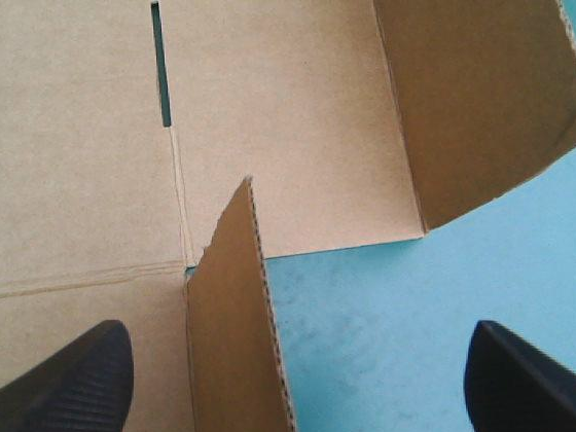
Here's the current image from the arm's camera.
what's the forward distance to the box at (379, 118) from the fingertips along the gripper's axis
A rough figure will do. 14 centimeters
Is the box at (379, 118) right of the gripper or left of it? right
